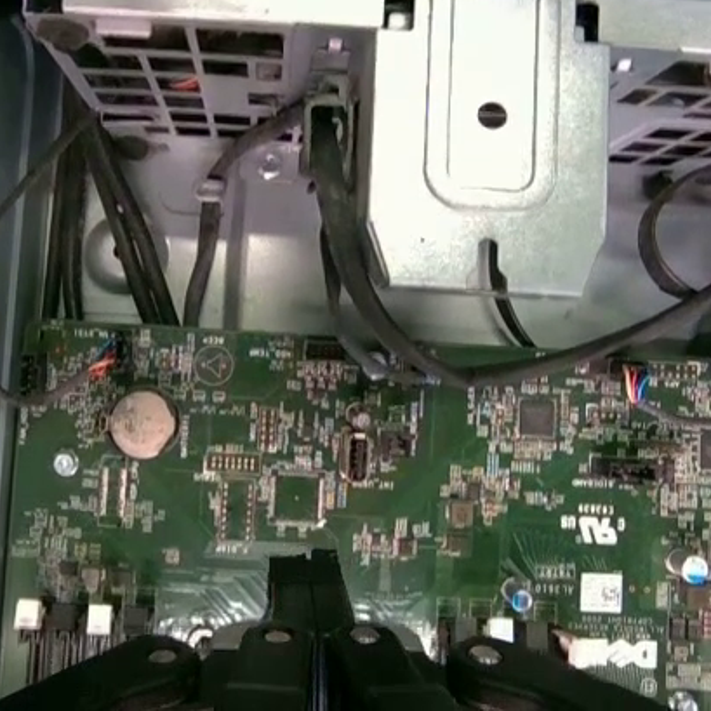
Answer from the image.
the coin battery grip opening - 22 millimetres.
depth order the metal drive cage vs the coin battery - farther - The coin battery.
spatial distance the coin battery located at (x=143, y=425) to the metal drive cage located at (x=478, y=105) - 131 millimetres.
